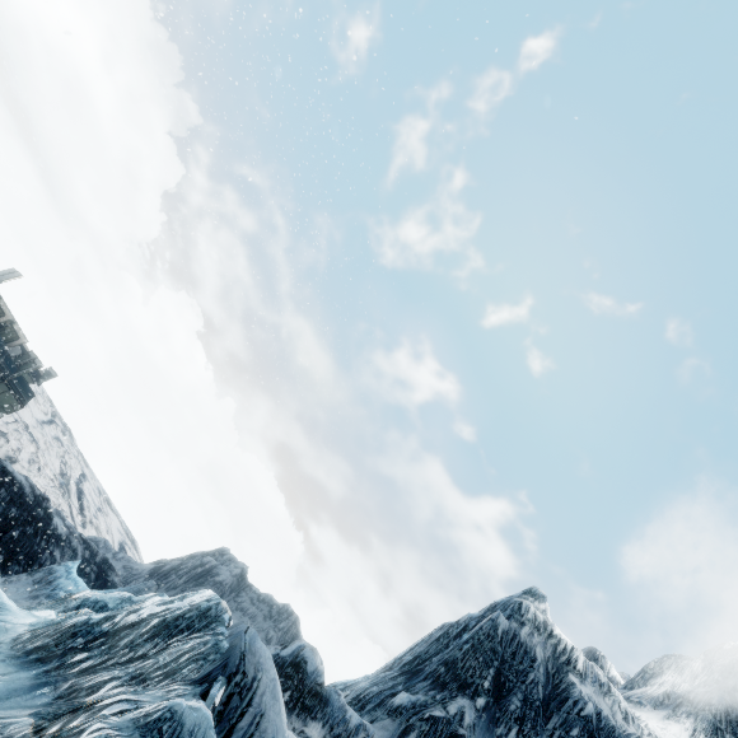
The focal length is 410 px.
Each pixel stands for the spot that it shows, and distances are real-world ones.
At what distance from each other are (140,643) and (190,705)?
4.63 ft

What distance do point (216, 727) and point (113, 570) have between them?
28253 mm

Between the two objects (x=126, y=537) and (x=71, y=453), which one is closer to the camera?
(x=71, y=453)

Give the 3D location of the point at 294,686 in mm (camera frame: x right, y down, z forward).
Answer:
(-2559, 10900, 13979)

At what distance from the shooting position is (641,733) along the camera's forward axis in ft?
61.8

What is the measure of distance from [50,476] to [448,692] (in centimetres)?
4003

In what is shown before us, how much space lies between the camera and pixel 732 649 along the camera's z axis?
83.9ft

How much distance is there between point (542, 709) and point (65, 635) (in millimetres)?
19841

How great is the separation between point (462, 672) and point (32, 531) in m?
21.1

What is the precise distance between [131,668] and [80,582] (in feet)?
45.8

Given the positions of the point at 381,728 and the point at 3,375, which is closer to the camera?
the point at 381,728

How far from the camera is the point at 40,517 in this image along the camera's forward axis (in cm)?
2008

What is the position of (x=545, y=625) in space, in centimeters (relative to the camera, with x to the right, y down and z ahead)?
(930, 1355, 2160)

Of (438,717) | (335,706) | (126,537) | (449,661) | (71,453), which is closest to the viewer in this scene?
(335,706)

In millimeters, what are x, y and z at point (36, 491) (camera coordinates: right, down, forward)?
(-16708, 6177, 20343)

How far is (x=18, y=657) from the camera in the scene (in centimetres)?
444

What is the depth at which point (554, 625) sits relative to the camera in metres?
21.9

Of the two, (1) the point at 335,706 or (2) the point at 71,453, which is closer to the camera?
(1) the point at 335,706

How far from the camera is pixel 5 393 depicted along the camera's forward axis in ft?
89.1

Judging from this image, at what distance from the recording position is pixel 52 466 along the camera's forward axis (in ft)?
136

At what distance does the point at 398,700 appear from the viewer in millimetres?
16181

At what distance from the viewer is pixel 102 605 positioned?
23.7 feet

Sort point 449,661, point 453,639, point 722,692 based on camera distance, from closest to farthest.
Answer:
1. point 449,661
2. point 453,639
3. point 722,692
